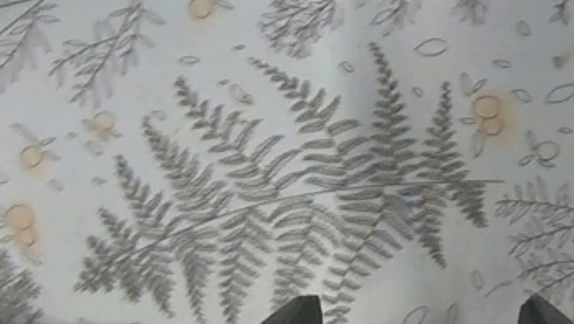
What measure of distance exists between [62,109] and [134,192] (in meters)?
0.04

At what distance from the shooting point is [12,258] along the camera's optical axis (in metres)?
0.29

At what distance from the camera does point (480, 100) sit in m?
0.23

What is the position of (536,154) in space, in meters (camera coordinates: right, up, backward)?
(0.081, 0.003, -0.223)

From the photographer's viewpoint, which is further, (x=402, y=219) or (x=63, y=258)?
(x=63, y=258)

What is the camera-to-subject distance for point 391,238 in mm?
241

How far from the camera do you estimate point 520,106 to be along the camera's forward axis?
0.23 meters

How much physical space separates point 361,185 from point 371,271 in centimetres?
3.0

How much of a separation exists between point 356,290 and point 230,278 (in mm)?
47

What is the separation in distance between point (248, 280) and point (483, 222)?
87 mm

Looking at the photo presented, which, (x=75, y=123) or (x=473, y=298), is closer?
(x=473, y=298)

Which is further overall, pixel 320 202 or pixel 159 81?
pixel 159 81

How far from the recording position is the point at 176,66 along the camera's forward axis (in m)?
0.27

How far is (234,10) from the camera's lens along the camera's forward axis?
26.0cm

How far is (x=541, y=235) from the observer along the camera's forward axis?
0.22 metres

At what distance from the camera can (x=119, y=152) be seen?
27.7 centimetres

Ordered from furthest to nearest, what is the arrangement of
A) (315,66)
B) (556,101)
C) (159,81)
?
(159,81) → (315,66) → (556,101)

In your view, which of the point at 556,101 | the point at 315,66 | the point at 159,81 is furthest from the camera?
the point at 159,81

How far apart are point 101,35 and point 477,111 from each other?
139mm

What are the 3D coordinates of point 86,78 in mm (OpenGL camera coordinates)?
(-71, 30, -281)

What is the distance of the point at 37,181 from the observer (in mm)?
290

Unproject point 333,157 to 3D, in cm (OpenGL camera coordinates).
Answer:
(1.7, 0.1, -24.8)

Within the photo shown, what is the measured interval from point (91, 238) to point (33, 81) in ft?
0.20
